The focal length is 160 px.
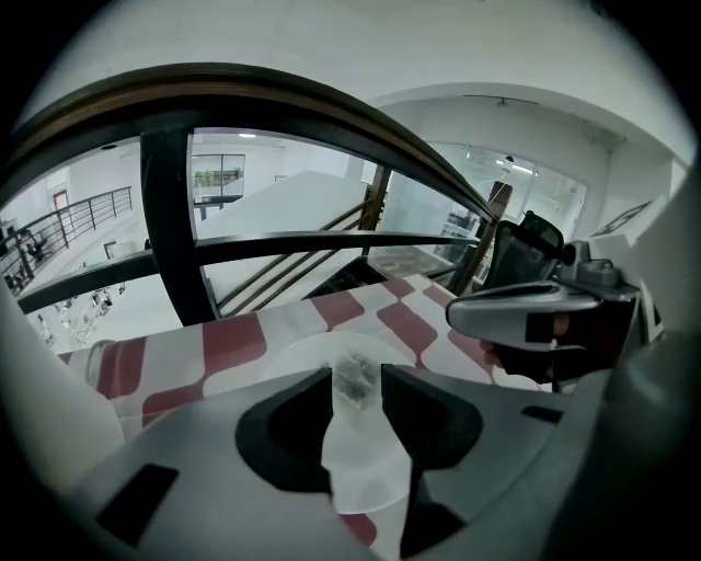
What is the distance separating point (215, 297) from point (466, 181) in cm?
220.0

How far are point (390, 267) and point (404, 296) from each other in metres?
2.084

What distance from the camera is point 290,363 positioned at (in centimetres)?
13.8

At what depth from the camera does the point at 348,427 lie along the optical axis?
0.343 ft

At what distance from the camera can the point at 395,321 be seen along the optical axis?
22.6 centimetres

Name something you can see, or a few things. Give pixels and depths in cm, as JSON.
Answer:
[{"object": "tea bag", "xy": [354, 386], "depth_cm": 12.9}, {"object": "small white saucer", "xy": [298, 351], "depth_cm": 15.1}]

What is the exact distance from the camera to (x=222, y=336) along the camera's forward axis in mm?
142

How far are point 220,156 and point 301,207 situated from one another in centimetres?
507.5

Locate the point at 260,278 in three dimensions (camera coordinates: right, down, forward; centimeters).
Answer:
(-103.7, -5.5, 170.2)

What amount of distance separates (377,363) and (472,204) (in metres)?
0.755

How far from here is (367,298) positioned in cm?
25.6

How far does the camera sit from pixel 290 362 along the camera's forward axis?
13.9 cm

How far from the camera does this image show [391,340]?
19.6cm

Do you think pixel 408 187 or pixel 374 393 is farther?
pixel 408 187

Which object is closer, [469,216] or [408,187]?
[469,216]

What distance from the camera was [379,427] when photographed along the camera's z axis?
0.353ft

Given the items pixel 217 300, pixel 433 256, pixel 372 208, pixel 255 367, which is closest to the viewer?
pixel 255 367

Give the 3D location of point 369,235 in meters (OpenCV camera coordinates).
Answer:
(0.035, -0.105, 0.347)
